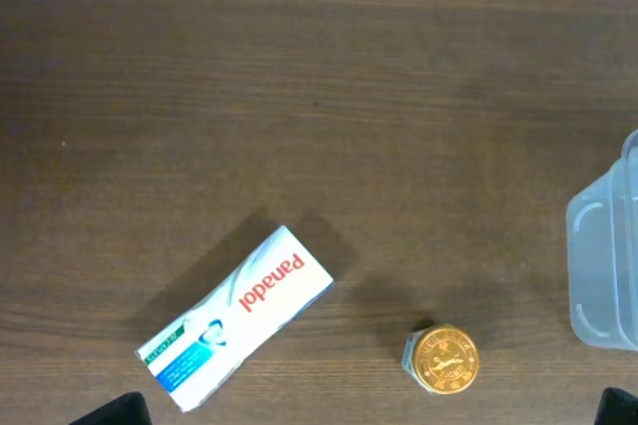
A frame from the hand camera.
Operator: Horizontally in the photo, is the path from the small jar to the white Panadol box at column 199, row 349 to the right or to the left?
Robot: left
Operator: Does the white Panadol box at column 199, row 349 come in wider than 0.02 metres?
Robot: Yep
